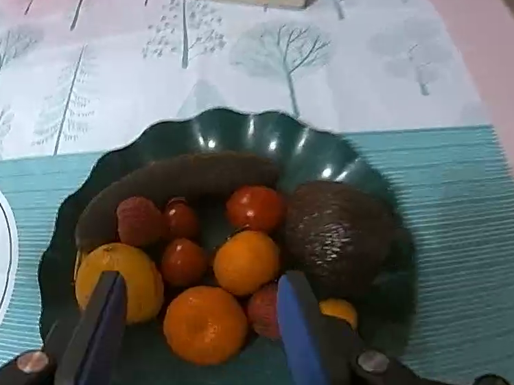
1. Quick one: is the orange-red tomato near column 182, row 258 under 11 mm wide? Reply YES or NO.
NO
